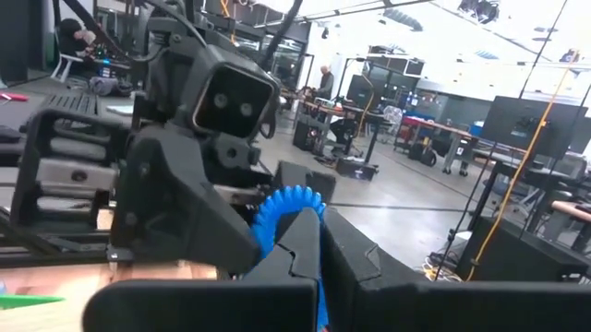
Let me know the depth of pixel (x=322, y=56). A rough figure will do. 18 ft
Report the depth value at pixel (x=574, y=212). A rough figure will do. 7 ft
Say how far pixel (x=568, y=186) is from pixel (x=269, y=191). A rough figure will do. 10 ft
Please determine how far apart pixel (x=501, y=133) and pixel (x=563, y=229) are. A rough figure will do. 3 ft
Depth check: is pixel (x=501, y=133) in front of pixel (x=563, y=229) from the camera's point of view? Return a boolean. false
